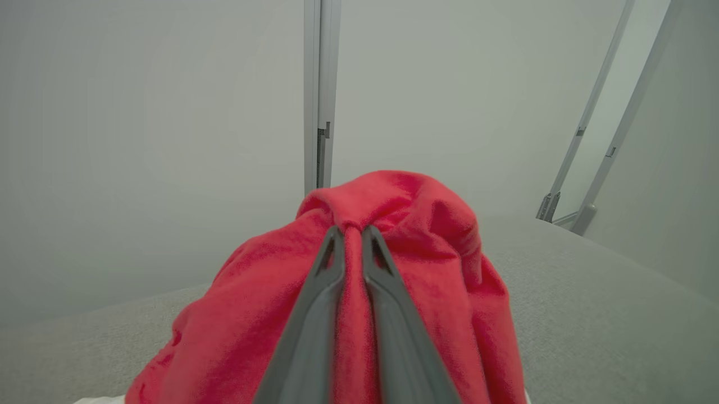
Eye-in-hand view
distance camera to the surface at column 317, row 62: 20.8 in
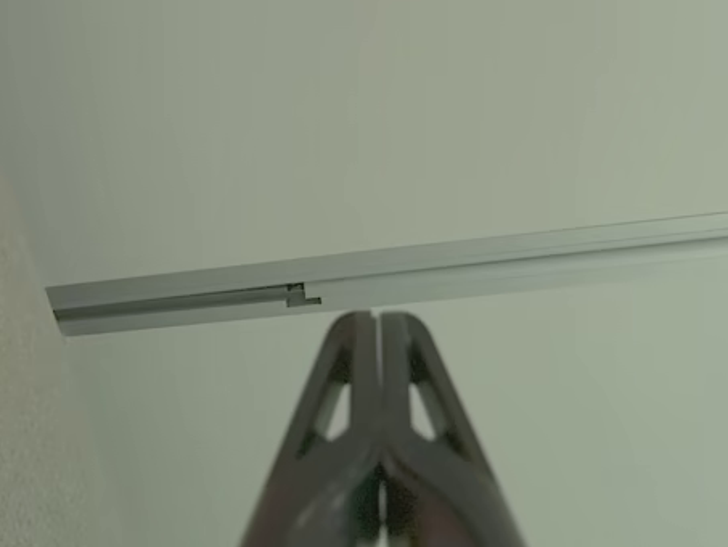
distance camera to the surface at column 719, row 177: 29.3 in
